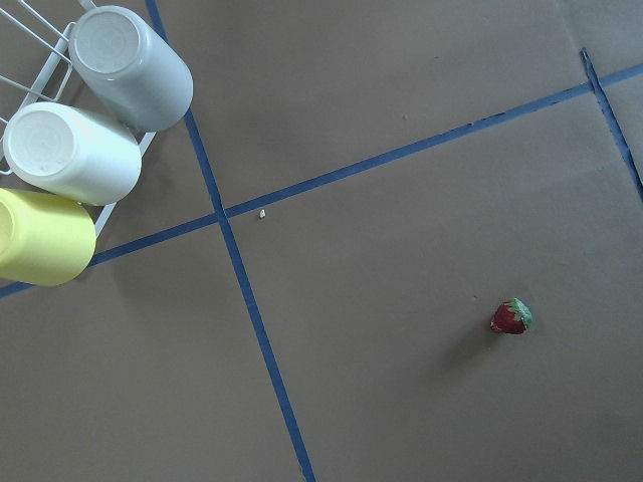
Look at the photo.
How much distance separates the camera from the spot at pixel <391, 87>?
Answer: It's roughly 18.5 inches from the lens.
For this image, determine the depth of the spot at pixel <567, 372>.
Answer: Estimated at 17.4 inches.
If I drew a straight line from the spot at pixel <567, 372> to the spot at pixel <440, 459>, how long would it be?
Answer: Looks like 5.7 inches.
